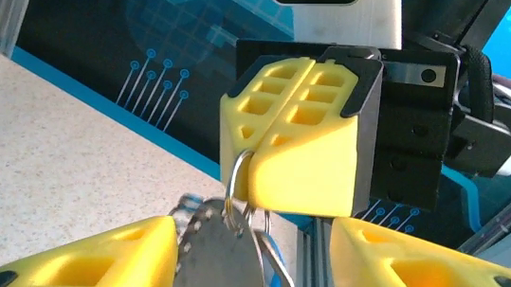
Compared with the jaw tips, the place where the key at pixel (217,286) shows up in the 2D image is lower.
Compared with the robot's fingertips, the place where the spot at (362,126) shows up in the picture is higher.
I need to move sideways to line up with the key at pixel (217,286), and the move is 1.0 centimetres to the left.
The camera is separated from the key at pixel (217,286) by 10.1 centimetres.
